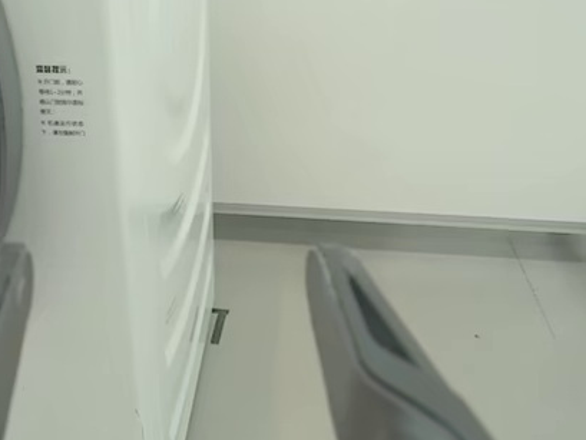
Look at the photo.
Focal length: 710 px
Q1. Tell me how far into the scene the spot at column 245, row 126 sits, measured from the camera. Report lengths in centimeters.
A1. 109.1 centimeters.

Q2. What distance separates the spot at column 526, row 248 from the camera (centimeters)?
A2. 121.9 centimeters.

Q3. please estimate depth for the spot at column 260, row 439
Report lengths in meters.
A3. 0.790 meters.

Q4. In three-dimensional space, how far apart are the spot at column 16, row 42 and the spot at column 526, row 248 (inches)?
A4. 39.0 inches.

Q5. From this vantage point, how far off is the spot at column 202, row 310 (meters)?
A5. 0.826 meters.

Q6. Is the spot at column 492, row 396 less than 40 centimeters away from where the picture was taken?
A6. Nope.

